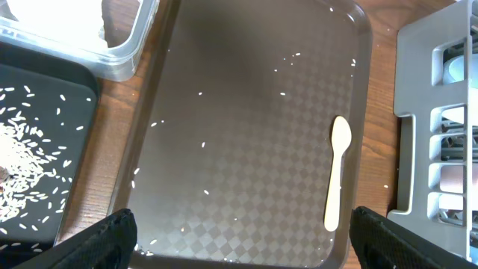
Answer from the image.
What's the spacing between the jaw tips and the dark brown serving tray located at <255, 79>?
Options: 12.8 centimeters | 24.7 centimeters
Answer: 24.7 centimeters
